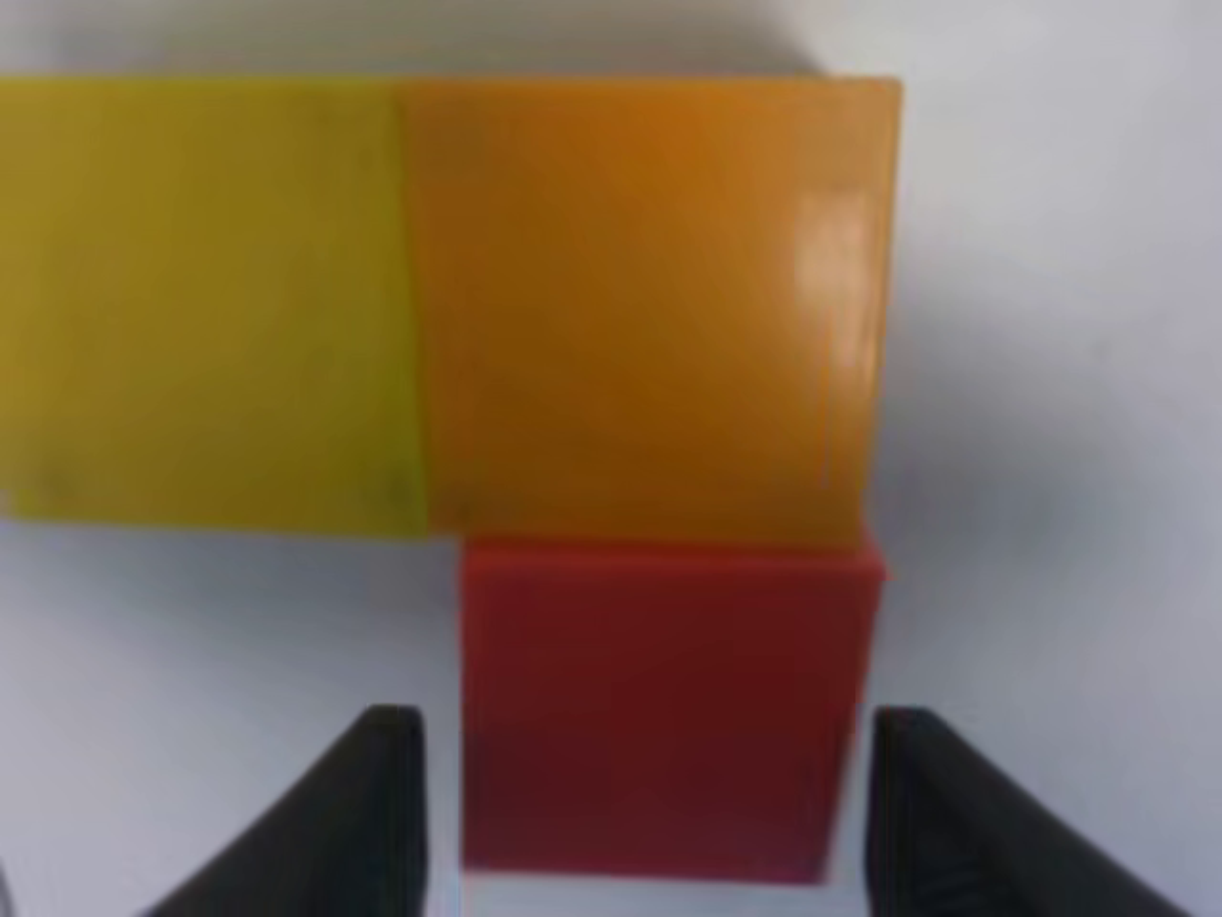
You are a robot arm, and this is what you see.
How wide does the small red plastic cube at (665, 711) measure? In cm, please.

The small red plastic cube at (665, 711): about 4.1 cm.

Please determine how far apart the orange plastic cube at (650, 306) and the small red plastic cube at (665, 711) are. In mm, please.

Close to 42 mm.

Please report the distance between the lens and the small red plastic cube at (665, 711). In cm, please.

12.0 cm from the camera.

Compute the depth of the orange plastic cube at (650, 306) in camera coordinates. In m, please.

It's roughly 0.108 m from the lens.

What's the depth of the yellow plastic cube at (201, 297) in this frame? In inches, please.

Looks like 4.4 in.

